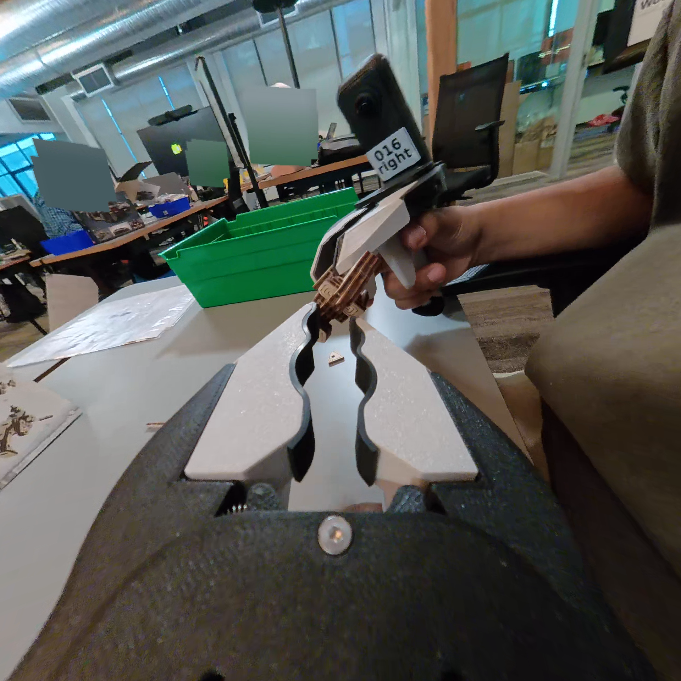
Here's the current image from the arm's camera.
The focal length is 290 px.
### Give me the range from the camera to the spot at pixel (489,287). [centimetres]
30.3 centimetres, roughly.

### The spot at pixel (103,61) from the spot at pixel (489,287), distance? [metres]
Approximately 7.766 metres.

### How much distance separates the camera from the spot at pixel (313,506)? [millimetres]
I'd estimate 178 millimetres.

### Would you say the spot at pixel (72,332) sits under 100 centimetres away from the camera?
yes

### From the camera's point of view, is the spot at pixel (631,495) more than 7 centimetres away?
yes

